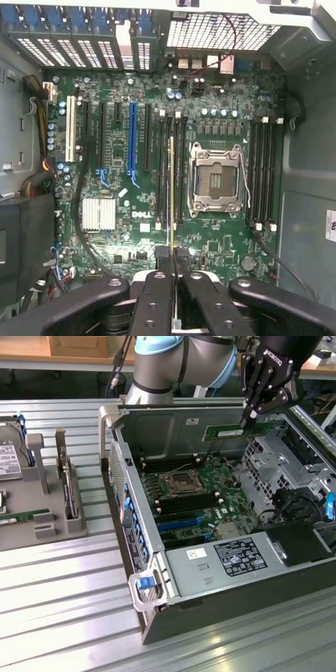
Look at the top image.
Say the depth of the surface at (182,62). In mm, please. No need to be exact. Tell me briefly.
Depth: 360 mm.

Find the distance between the green motherboard located at (113,132) and the camera. In mm, please. No need to be exact. Answer in a sentence.
It's roughly 371 mm from the lens.

I want to know how far the empty processor socket located at (216,178) is from the surface at (297,99). In mm, please. No need to be exact. Tell me briefly.
Close to 141 mm.

How far is the surface at (92,204) from where the picture was taken in mm? No need to be exact. Tell me briefly.
Looks like 368 mm.

Can you tell how far the surface at (4,23) is from the camera in mm? No need to be exact. Tell me briefly.
251 mm.

Please estimate how far the surface at (182,62) lies from the green motherboard located at (113,132). In mm, please. No need to be exact. Tell me briefly.
Somewhere around 128 mm.

